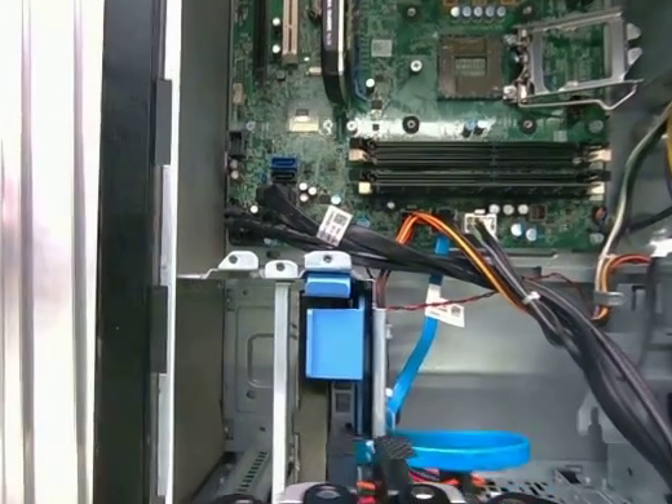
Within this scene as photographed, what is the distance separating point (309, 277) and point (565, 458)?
25.4 cm

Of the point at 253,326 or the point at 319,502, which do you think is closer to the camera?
the point at 319,502

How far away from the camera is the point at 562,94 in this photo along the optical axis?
12.91 inches

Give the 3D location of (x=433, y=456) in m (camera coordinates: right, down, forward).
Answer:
(0.039, 0.082, 0.203)

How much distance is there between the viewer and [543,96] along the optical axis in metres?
0.33

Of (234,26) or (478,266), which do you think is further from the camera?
(234,26)

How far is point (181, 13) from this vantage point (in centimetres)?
19.5

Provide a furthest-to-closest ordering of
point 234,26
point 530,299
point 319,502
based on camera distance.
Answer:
point 234,26, point 530,299, point 319,502

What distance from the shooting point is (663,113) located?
12.70 inches

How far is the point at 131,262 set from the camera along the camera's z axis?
0.18 meters

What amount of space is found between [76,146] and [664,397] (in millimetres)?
437

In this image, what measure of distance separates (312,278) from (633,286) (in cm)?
19.7

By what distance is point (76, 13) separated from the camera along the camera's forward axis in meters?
0.38

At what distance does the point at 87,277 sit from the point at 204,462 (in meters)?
0.17

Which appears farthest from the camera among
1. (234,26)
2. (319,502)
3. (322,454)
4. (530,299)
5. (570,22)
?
(234,26)

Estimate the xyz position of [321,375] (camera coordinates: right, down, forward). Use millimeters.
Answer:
(-6, 47, 193)

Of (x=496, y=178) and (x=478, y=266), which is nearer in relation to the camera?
(x=478, y=266)

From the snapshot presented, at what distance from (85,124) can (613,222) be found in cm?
36.9

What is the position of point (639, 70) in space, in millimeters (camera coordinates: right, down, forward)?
(181, -109, 308)

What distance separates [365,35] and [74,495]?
0.38 m

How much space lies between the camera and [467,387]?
34.6 cm

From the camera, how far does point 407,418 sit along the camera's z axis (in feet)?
1.14

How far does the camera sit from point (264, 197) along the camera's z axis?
302mm
